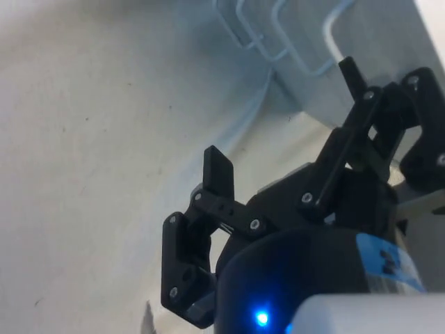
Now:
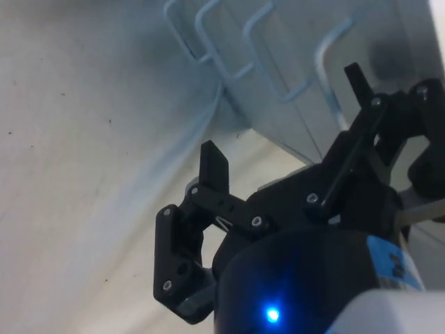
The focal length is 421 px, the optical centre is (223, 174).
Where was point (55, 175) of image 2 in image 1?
[124, 157]
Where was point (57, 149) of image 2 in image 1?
[124, 133]
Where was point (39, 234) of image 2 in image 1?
[112, 209]
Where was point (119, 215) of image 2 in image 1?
[179, 193]
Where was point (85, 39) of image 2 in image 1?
[145, 34]
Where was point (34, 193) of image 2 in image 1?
[106, 172]
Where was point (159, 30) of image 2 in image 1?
[211, 23]
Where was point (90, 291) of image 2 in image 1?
[156, 262]
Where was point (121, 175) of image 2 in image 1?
[180, 156]
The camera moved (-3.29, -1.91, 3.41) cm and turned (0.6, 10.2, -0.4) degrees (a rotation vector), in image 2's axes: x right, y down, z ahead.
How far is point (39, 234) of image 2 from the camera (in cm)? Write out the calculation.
Same point in image 1: (112, 209)
Lens distortion: small
Without the rotation = (112, 209) rotated by (-0.6, -10.2, 0.4) degrees = (27, 215)
Disparity in y = 215 - 234 = -19 px
Pixels from centre = 215 - 174 = 41 px
Depth = (focal length × move down - pixels from centre × move ahead) / disparity = (421 × (-1.91) - 41 × 3.41) / (-19) = (-804.11 - 139.81) / (-19) = -943.92 / (-19) = 49.7 cm
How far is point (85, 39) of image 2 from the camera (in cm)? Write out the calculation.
Same point in image 1: (145, 34)
Lens distortion: small
Without the rotation = (145, 34) rotated by (-0.6, -10.2, 0.4) degrees = (65, 31)
Disparity in x = 65 - 85 = -20 px
Pixels from centre = 65 - 223 = -158 px
Depth = (focal length × move right - pixels from centre × move ahead) / disparity = (421 × (-3.29) - (-158) × 3.41) / (-20) = (-1385.09 - (-538.78)) / (-20) = -846.31 / (-20) = 42.3 cm
